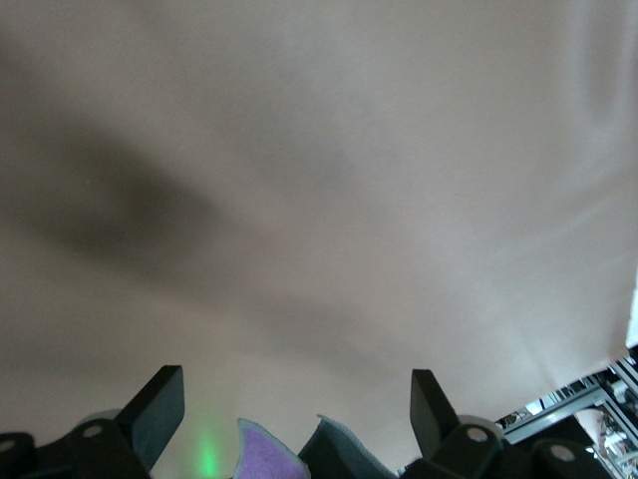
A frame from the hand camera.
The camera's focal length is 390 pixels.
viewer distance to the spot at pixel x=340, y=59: 11.3 in
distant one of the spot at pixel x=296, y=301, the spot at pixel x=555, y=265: The spot at pixel x=555, y=265
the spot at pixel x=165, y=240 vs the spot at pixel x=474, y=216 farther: The spot at pixel x=474, y=216
